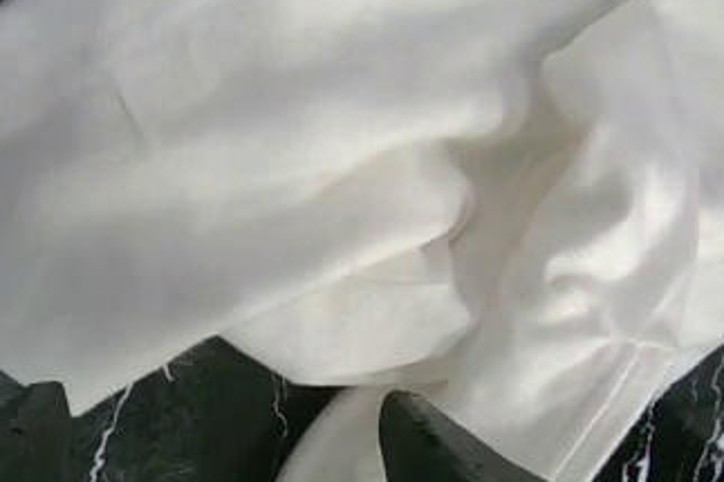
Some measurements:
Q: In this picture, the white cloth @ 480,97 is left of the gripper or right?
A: right
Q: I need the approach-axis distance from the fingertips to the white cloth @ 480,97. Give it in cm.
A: 8.8
